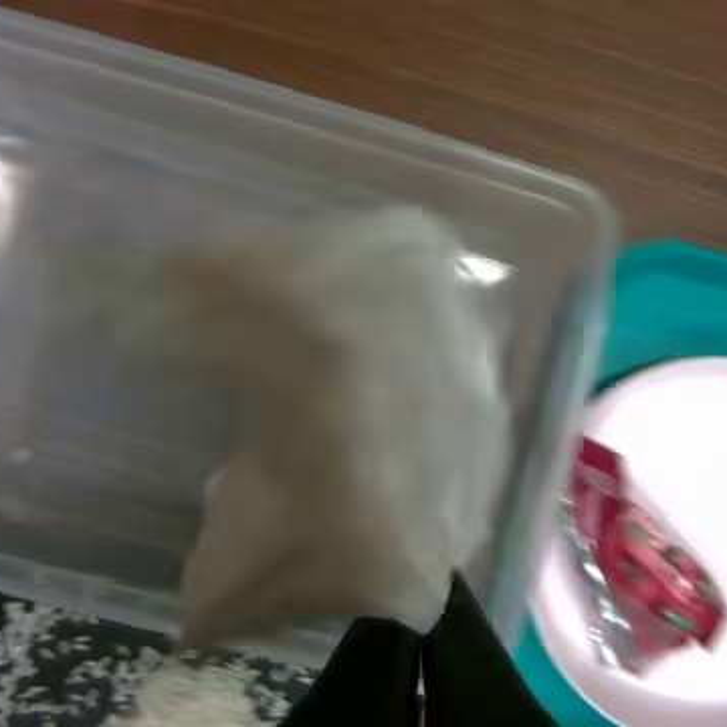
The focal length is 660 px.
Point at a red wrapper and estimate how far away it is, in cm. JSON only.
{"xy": [661, 586], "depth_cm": 31.9}
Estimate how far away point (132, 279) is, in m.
0.318
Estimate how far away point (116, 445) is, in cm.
31.4
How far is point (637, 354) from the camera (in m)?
0.334
